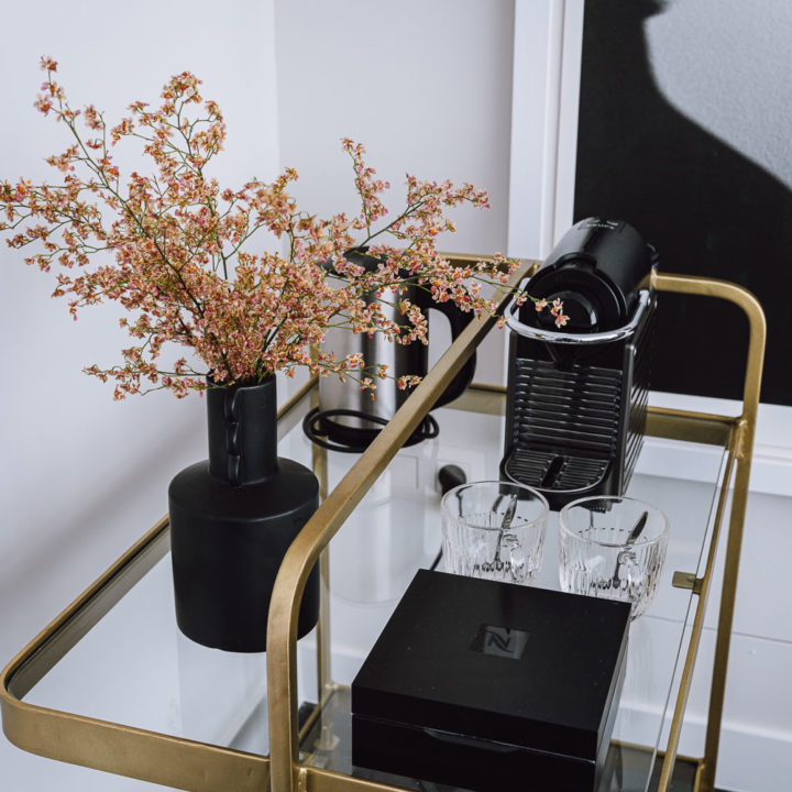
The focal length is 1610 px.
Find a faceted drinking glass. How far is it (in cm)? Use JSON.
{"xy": [613, 549], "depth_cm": 135.2}
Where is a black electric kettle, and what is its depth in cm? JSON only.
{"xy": [400, 360], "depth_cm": 159.3}
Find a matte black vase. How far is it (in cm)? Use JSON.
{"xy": [239, 523], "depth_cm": 124.8}
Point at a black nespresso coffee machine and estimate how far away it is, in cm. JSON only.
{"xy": [582, 365], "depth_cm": 148.2}
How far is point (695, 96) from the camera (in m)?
1.751
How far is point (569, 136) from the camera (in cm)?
180.2
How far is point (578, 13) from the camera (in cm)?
174.6
